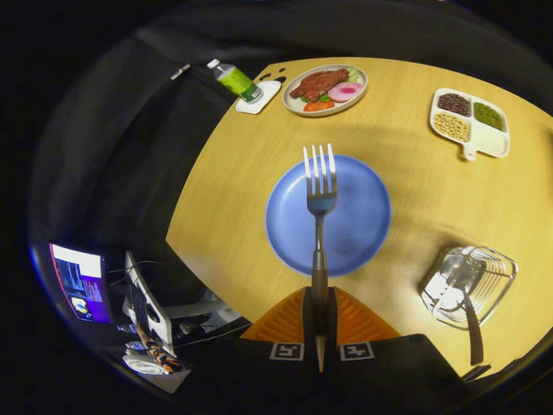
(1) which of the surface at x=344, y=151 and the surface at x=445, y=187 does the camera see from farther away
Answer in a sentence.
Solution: Of the surface at x=344, y=151 and the surface at x=445, y=187, the camera is farther from the surface at x=344, y=151.
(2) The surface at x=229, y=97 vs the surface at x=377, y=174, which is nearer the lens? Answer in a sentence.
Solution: Of the surface at x=229, y=97 and the surface at x=377, y=174, the camera is closer to the surface at x=377, y=174.
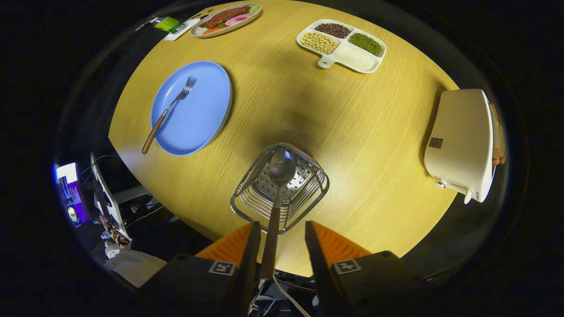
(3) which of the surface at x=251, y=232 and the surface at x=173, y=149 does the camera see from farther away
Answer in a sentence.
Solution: Of the surface at x=251, y=232 and the surface at x=173, y=149, the camera is farther from the surface at x=173, y=149.
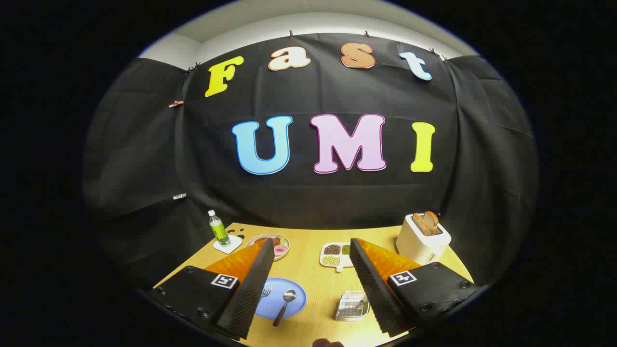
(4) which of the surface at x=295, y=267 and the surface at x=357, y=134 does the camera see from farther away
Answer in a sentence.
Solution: Of the surface at x=295, y=267 and the surface at x=357, y=134, the camera is farther from the surface at x=357, y=134.
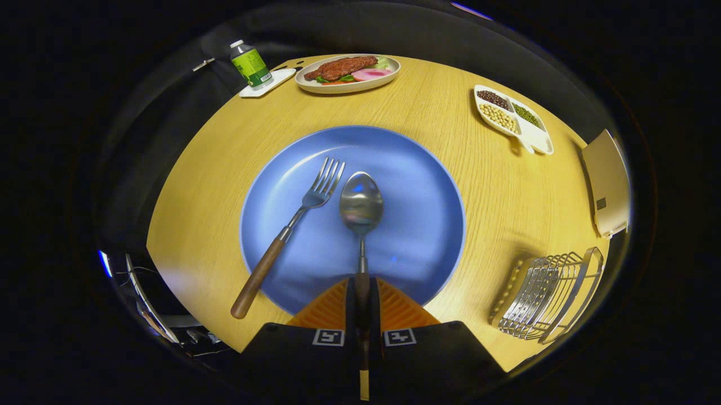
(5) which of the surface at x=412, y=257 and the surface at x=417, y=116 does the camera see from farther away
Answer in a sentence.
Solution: Of the surface at x=412, y=257 and the surface at x=417, y=116, the camera is farther from the surface at x=417, y=116.
